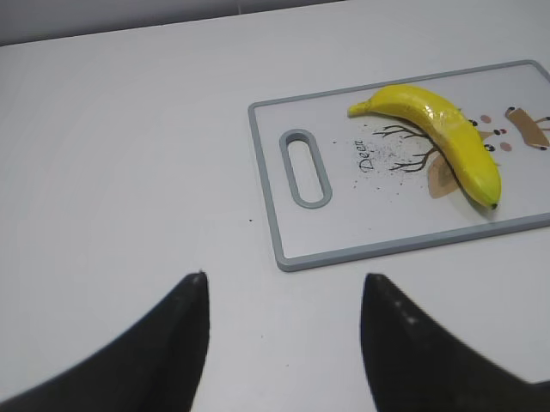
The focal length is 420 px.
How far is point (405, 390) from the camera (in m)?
0.09
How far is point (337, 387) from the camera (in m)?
0.31
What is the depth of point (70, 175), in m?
0.46
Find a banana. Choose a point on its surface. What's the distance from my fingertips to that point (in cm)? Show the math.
Where the fingertips would meet: pixel (285, 306), depth: about 12.0 cm
Banana: pixel (413, 103), depth: about 45.0 cm
Forward = object depth - fingertip depth = 45.0 - 12.0 = 33.0 cm
Right of the fingertips: about 14.3 cm
Down from the fingertips: about -12.8 cm
Total distance = sqrt(forward^2 + right^2 + down^2) = sqrt(33.0^2 + 14.3^2 + (-12.8)^2) = 38.2 cm
